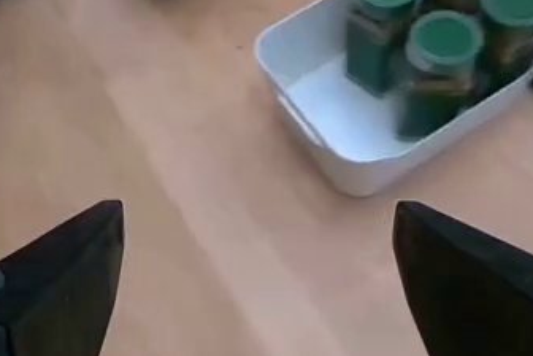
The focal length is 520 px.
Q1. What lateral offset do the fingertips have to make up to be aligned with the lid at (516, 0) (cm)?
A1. That's 19.2 centimetres to the right.

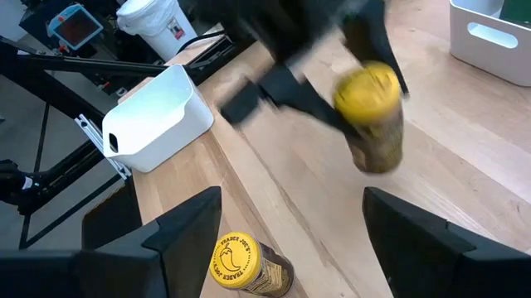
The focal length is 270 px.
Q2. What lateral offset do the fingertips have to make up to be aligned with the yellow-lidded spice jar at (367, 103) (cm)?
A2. That's 6.2 centimetres to the right.

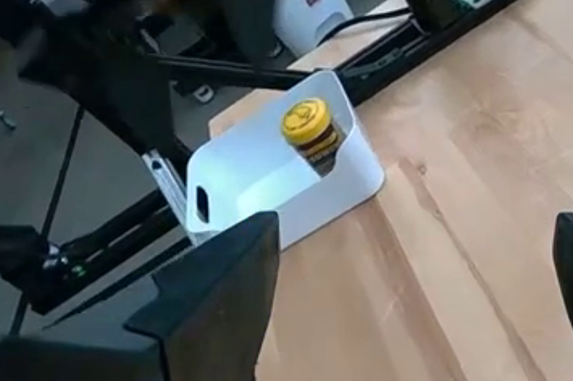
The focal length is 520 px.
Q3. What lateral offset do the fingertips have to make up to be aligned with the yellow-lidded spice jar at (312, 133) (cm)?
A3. That's 5.9 centimetres to the left.

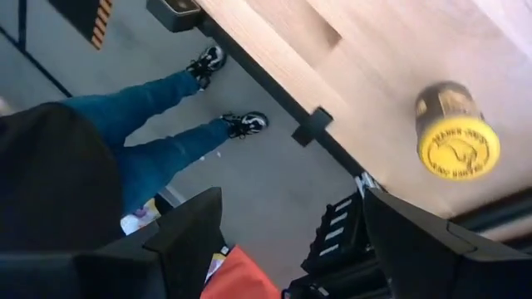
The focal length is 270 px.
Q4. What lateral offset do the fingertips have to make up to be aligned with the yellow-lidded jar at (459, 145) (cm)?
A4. That's 12.6 centimetres to the right.

